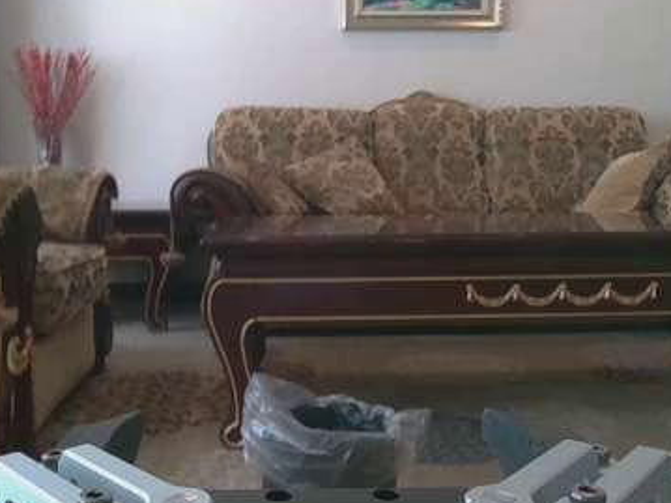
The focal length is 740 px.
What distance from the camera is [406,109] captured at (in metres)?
3.554

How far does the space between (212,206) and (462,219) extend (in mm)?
1102

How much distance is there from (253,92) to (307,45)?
0.358 meters

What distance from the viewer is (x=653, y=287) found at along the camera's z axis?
178.7cm

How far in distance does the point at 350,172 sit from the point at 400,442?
2.247 metres

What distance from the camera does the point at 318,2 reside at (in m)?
3.682

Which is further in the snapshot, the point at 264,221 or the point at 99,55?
the point at 99,55

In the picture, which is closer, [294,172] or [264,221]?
[264,221]

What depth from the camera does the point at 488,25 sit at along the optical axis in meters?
3.754

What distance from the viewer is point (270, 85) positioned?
3.704m

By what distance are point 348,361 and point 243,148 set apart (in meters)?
1.283

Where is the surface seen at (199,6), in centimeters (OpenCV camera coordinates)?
(-68.4, -122.4, 363.4)

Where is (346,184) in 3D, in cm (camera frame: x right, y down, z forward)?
(4.4, -29.2, 321.9)

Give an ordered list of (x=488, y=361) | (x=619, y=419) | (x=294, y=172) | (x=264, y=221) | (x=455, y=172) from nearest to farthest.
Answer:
(x=619, y=419), (x=264, y=221), (x=488, y=361), (x=294, y=172), (x=455, y=172)

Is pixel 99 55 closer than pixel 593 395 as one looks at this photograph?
No

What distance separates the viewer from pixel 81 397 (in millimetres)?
2108

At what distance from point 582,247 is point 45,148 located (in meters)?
2.652

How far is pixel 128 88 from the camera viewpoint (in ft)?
11.946

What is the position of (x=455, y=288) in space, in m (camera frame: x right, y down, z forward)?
(0.277, 0.088, 1.748)

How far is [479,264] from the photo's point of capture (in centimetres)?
174.3

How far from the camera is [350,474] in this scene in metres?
1.065

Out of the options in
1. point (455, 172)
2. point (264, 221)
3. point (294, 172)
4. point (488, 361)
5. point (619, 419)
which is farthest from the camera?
point (455, 172)

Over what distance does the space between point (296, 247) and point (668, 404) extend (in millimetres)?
1184
